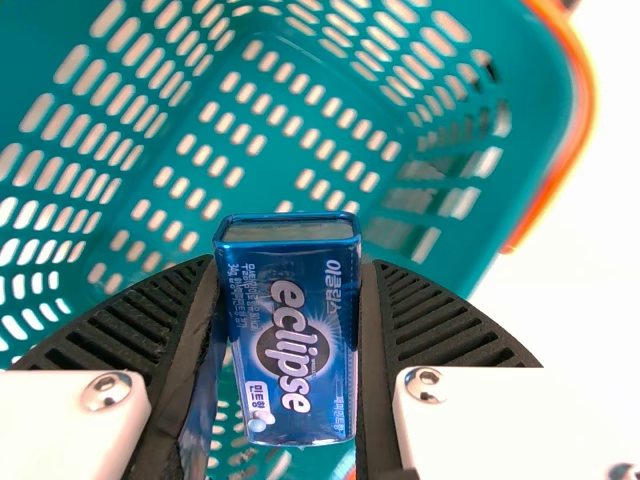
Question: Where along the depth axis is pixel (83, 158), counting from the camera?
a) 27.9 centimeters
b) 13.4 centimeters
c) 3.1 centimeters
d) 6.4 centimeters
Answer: a

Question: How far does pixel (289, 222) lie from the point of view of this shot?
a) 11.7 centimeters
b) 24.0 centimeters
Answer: a

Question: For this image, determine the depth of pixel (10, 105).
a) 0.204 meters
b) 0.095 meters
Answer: a

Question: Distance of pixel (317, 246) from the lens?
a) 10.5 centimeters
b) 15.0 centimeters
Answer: a

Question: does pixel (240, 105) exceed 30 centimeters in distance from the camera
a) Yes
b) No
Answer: a

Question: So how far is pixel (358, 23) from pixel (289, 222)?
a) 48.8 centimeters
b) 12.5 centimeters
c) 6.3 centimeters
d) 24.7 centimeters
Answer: d

